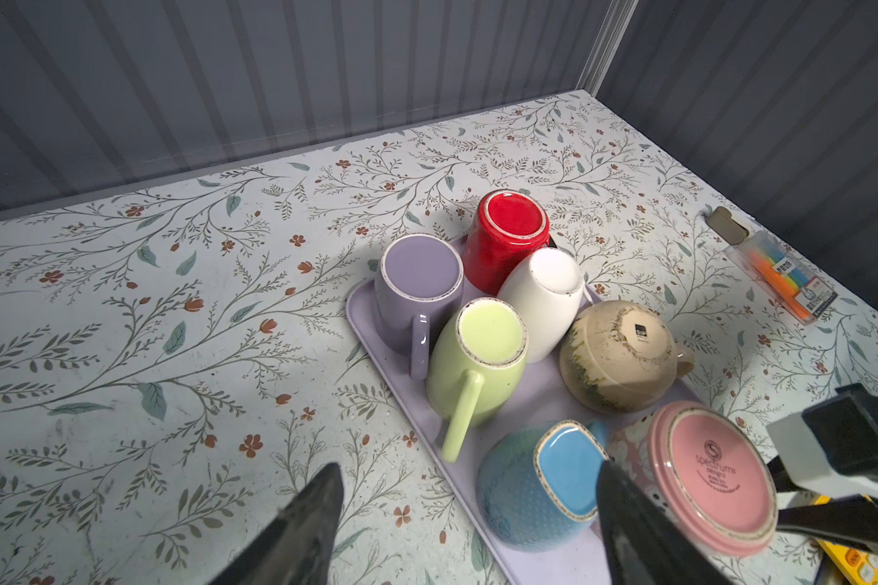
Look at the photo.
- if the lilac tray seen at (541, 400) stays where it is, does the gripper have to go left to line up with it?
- No.
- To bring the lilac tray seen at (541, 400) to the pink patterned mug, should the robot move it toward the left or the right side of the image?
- Right.
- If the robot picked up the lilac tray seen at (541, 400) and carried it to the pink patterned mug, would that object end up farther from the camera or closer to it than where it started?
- Closer.
